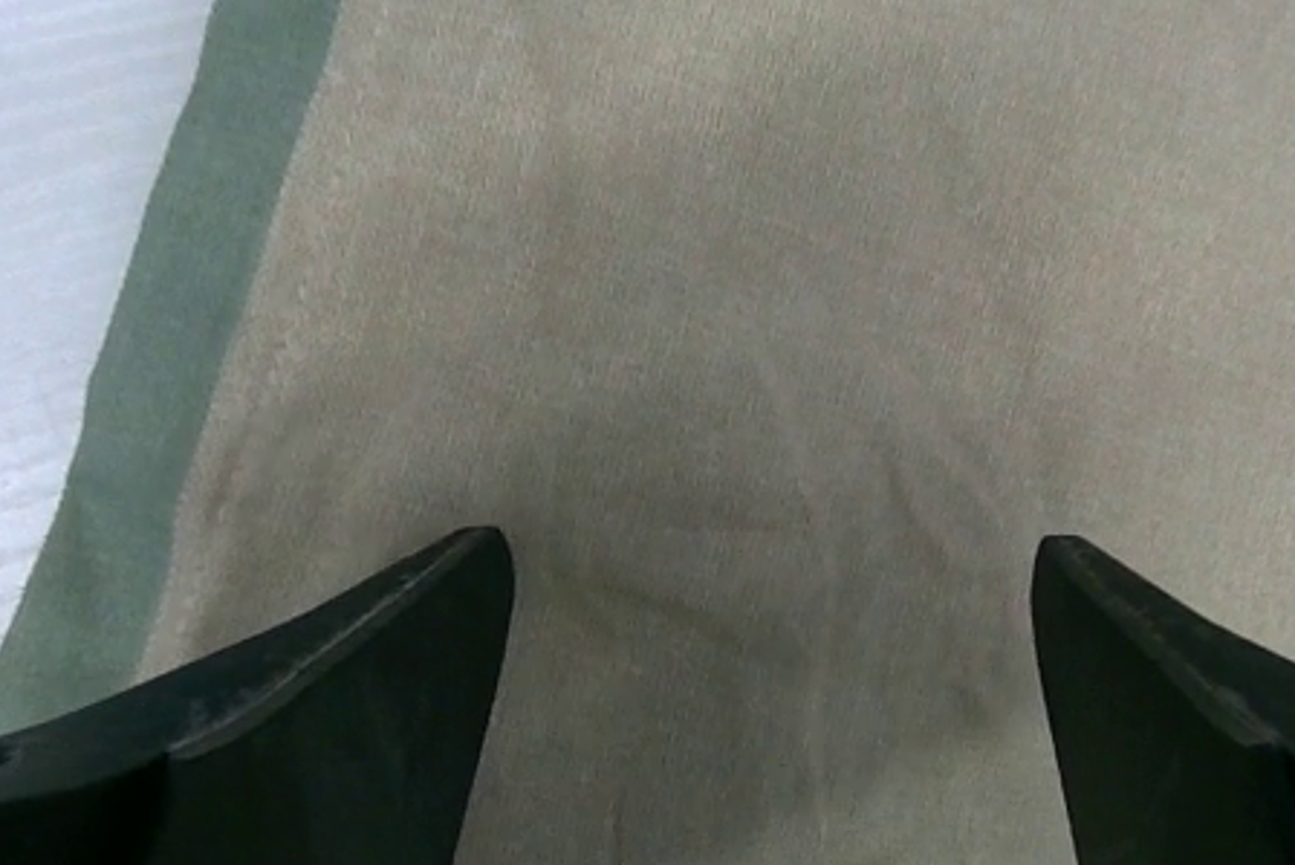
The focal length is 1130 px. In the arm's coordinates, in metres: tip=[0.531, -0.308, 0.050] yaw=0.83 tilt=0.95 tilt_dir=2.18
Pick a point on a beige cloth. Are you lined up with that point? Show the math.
Beige cloth: pixel (885, 148)
Spot straight below the gripper: (747, 548)
Error right in the picture ≈ 0.020 m
Error up in the picture ≈ 0.058 m
Picture right, in the arm's axes = (cos(yaw), sin(yaw)) = (cos(0.83), sin(0.83)) = (0.675, 0.738)
Picture up, in the arm's axes = (-sin(yaw), cos(yaw)) = (-0.738, 0.675)
Move = error right × picture right + error up × picture up = 0.020 × (0.675, 0.738) + 0.058 × (-0.738, 0.675) = (-0.029, 0.054) m
Target = tip + move = (0.531, -0.308) + (-0.029, 0.054) = (0.502, -0.254) m
Length of the move = √((-0.029)² + 0.054²) = 0.061 m
Lined up (within 0.02 m)? 0.061 ≥ 0.02, so no
